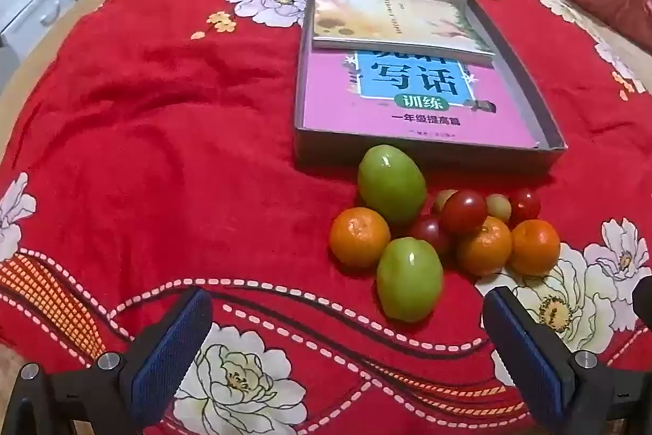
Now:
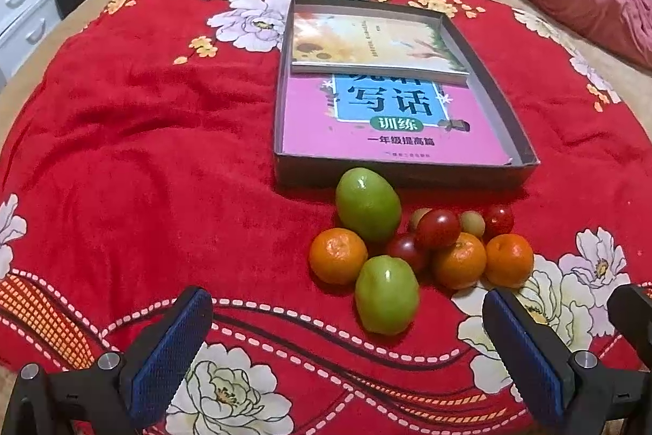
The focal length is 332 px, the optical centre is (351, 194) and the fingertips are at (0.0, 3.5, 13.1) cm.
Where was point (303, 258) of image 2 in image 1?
[324, 238]
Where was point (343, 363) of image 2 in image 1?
[361, 349]
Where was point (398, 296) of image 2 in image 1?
[421, 281]
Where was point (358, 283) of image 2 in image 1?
[380, 266]
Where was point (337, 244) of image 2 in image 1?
[359, 225]
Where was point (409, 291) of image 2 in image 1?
[432, 276]
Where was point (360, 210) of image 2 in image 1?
[384, 189]
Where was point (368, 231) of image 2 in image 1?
[391, 211]
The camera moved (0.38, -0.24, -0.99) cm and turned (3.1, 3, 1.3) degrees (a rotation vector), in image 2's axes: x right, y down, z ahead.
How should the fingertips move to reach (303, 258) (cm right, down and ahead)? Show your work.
Same point in image 1: (324, 238)
Lens distortion: small
Without the rotation = (324, 238) rotated by (-3.1, -3, -1.3) degrees = (307, 258)
Disparity in x = 307 - 303 = 4 px, too small to triangulate
Estimated depth ≈ 22.0 cm
Right of the camera = (x - centre x) × depth / focal length = (303 - 351) × 22.0 / 332 = -3.2 cm
Down from the camera = (y - centre y) × depth / focal length = (258 - 194) × 22.0 / 332 = 4.2 cm
From the fingertips = (right, down, depth) - fingertips = (-3.2, 4.2, 22.0) - (0.0, 3.5, 13.1) = (-3.2, 0.7, 8.9) cm
If I closed now, would that point be between the fingertips? no
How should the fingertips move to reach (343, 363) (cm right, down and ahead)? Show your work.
Same point in image 1: (361, 349)
Lens distortion: too large to triangulate
Estimated depth ≈ 18.5 cm
Right of the camera ≈ -0.4 cm
Down from the camera ≈ 10.3 cm
From the fingertips = (right, down, depth) - fingertips = (-0.4, 10.3, 18.5) - (0.0, 3.5, 13.1) = (-0.4, 6.8, 5.4) cm
If I closed now, would that point be between the fingertips? no
